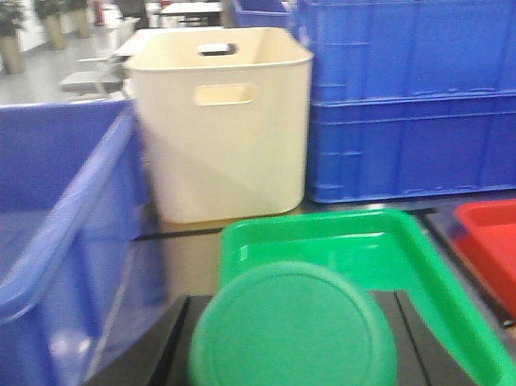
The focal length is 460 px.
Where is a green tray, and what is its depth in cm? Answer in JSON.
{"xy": [378, 247], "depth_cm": 62.0}
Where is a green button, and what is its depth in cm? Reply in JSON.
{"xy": [294, 362], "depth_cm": 7.8}
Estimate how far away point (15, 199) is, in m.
0.703
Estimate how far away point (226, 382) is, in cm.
7.6
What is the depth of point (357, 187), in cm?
72.5
